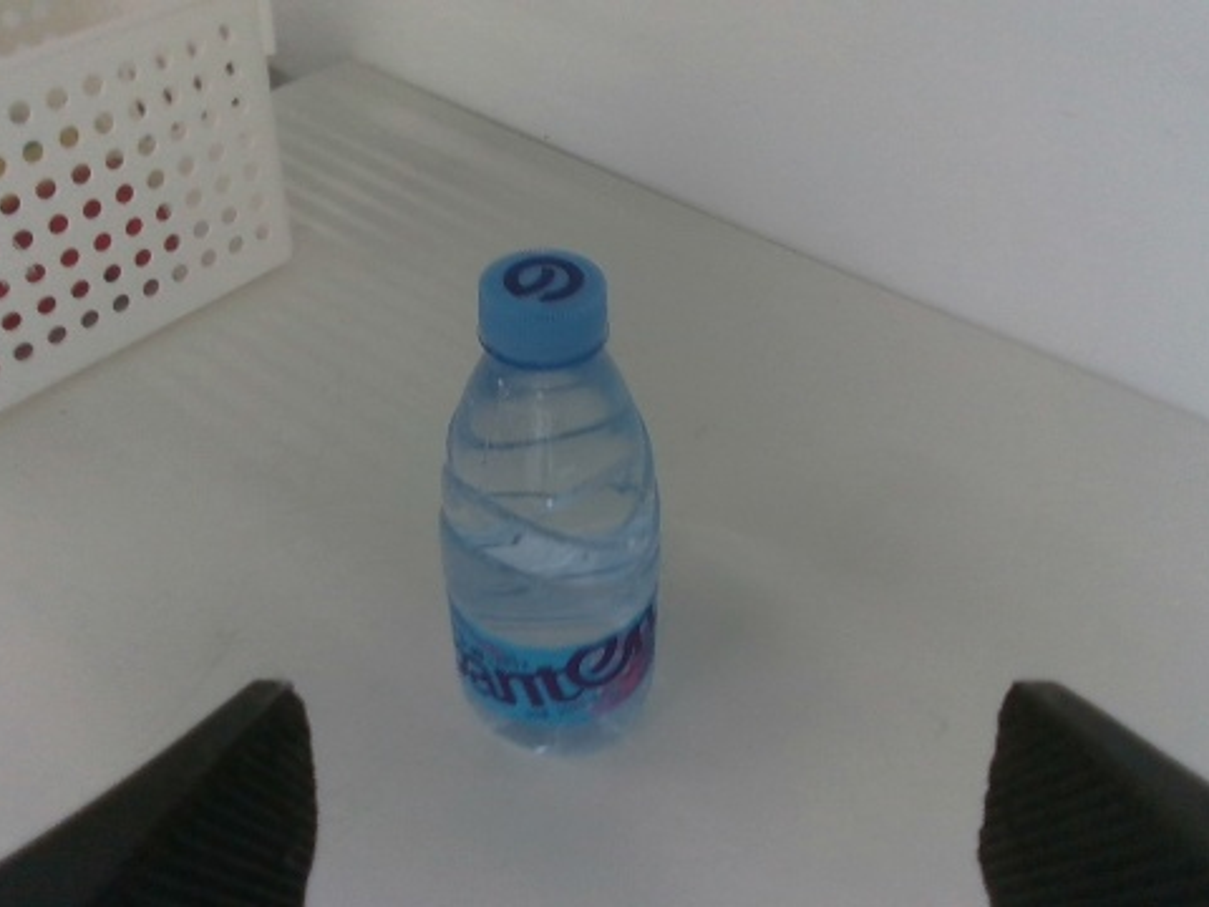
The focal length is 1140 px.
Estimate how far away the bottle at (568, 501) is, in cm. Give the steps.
Real span ~ 5.7 cm
Edges: (444, 501), (658, 501)
Apparent span = 658 - 444 = 214 px
Distance from the camera = focal length * real span / apparent span = 1140 * 5.7 / 214 = 30.4 cm
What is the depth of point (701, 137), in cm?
58.0
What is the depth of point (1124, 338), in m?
0.477
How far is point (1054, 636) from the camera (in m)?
0.391
